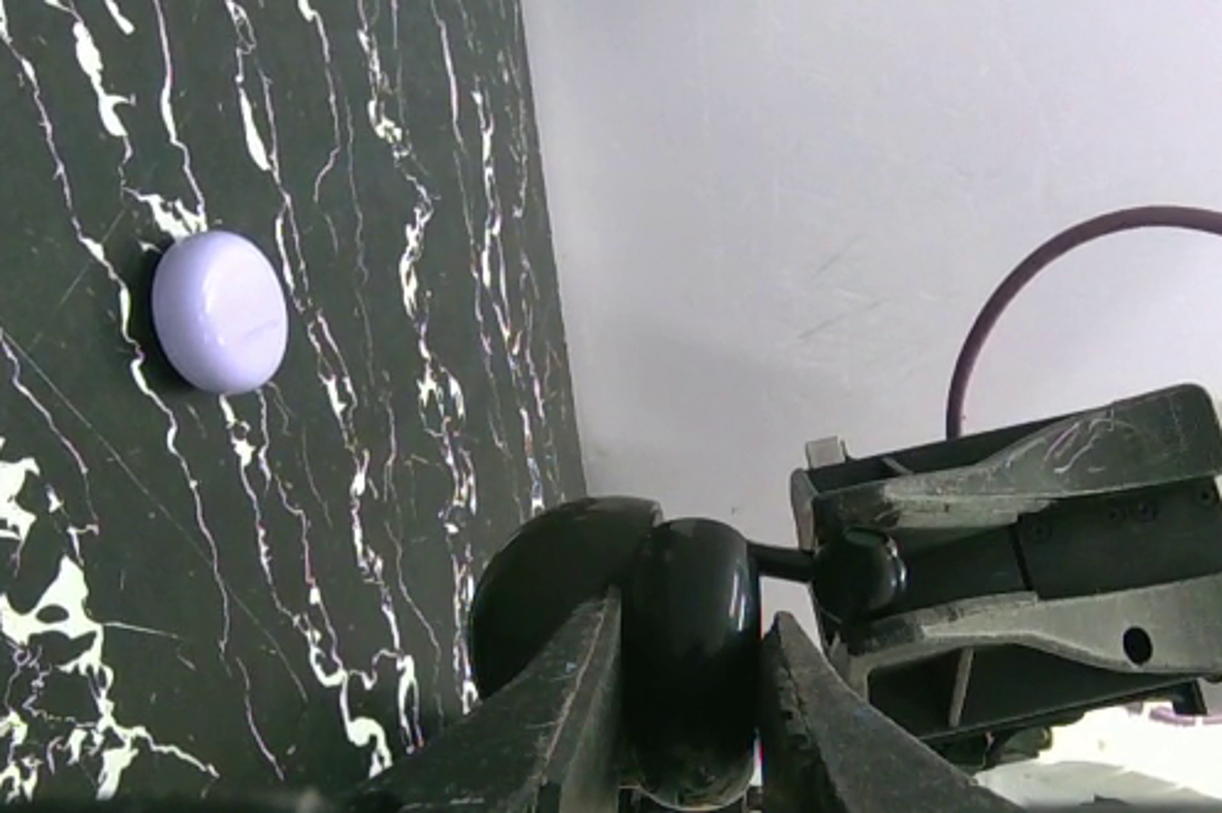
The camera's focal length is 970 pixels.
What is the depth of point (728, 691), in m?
0.134
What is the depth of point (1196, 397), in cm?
22.4
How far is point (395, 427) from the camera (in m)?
0.438
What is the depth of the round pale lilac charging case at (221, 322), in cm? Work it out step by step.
Physical size ≈ 4.7 cm
Edge pixels: (200, 235), (239, 391)
Size in pixels = √((239 - 200)² + (391 - 235)²) = 161 px
Depth = focal length × physical size / size in pixels = 970 × 4.7 / 161 = 28.3 cm
